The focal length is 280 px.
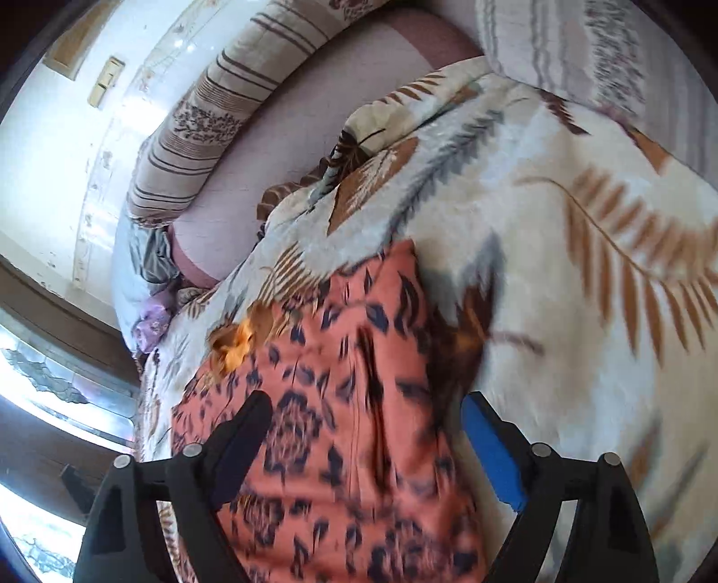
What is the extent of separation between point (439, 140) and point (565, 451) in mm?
318

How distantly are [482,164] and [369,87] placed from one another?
256 mm

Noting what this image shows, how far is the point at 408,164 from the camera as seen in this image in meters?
0.282

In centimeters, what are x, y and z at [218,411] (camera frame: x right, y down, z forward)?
(-17.8, 11.7, 29.0)

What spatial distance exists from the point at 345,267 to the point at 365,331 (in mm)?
99

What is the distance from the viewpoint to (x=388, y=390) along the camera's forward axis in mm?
161

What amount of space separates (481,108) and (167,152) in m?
0.450

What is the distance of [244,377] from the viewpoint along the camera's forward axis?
274 mm

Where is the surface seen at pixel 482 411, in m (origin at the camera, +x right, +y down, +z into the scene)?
(0.043, 0.035, 0.089)

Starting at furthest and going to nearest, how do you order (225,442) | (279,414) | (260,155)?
1. (260,155)
2. (279,414)
3. (225,442)

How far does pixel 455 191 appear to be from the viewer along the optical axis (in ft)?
0.706

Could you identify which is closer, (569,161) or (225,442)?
(225,442)

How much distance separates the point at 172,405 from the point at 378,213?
53.4 centimetres

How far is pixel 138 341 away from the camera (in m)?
0.631

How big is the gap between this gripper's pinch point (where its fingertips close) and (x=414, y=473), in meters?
0.055

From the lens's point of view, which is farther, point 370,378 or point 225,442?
point 370,378

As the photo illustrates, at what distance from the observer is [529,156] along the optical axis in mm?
167

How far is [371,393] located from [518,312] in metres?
0.103

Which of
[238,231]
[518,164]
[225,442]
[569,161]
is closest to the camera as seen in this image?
[225,442]

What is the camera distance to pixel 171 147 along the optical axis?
289mm

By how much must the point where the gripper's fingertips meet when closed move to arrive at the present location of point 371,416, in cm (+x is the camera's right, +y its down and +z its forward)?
(0.3, 2.5, 3.2)

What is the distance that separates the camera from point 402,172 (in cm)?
28.4

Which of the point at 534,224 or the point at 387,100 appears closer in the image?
the point at 534,224

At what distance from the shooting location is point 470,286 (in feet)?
0.569

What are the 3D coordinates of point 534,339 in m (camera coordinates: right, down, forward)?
(0.093, 0.013, 0.131)

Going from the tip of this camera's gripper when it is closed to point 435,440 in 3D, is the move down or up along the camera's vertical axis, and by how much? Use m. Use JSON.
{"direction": "down", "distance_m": 0.032}

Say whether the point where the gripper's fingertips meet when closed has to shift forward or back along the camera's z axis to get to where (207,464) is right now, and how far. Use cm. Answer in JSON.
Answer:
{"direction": "back", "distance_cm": 6.7}
